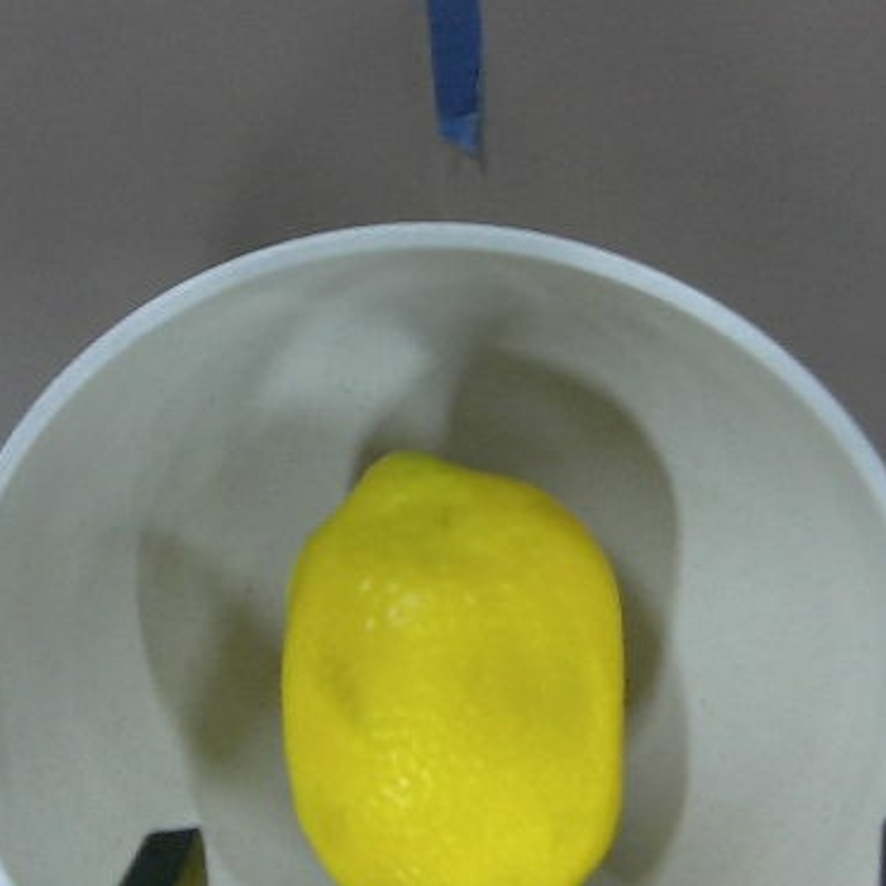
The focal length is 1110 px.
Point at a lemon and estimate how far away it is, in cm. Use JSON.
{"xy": [453, 665], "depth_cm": 17.2}
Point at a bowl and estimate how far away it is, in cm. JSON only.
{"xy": [146, 510], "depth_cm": 20.1}
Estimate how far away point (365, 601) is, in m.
0.18
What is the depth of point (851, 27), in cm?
20.5
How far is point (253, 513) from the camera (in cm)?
23.2
